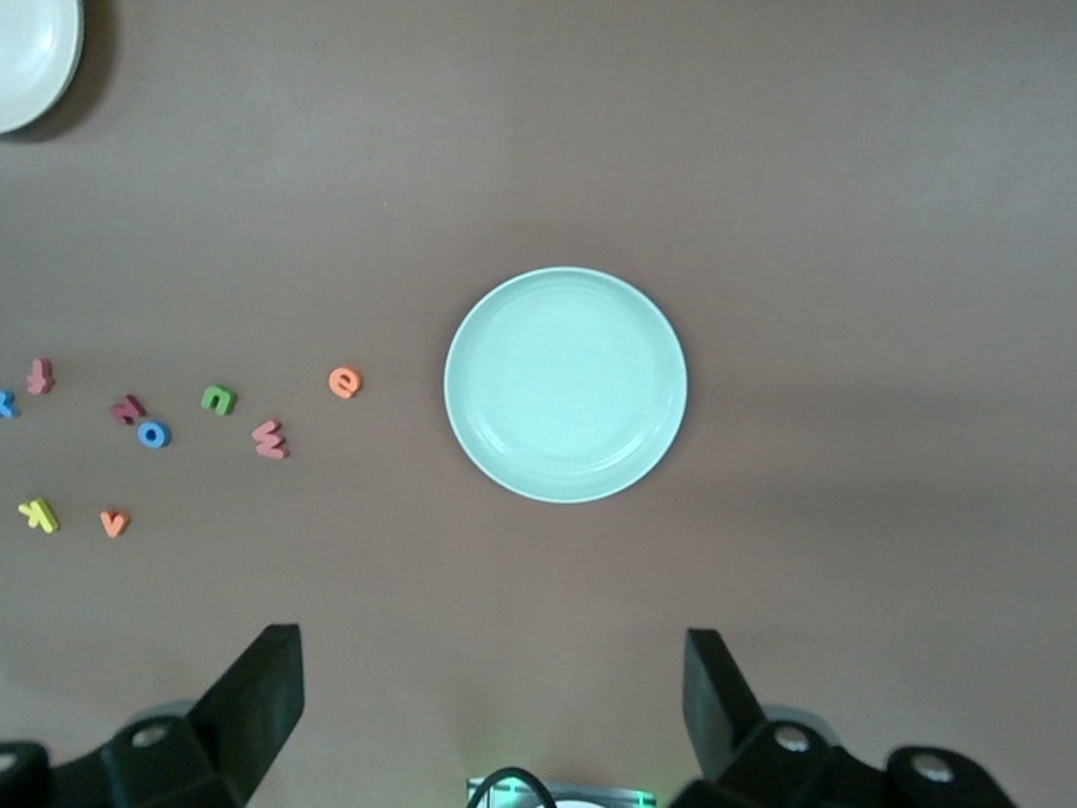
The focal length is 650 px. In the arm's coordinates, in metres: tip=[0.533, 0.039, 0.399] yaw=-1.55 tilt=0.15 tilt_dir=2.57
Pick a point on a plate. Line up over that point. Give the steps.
Plate: at (566, 374)
Spot straight below the gripper: (564, 364)
Gap right in the image: about 0.001 m
Gap up in the image: about -0.008 m
Image right, in the arm's axes = (cos(yaw), sin(yaw)) = (cos(-1.55), sin(-1.55)) = (0.021, -1.000)
Image up, in the arm's axes = (-sin(yaw), cos(yaw)) = (1.000, 0.021)
Move = gap right * image right + gap up * image up = 0.001 * (0.021, -1.000) + (-0.008) * (1.000, 0.021) = (-0.008, -0.001) m
Target = tip + move = (0.533, 0.039) + (-0.008, -0.001) = (0.525, 0.038) m
Distance to move = sqrt((-0.008)^2 + (-0.001)^2) = 0.008 m
Lined up already (within 0.02 m)? 0.008 < 0.02, so yes
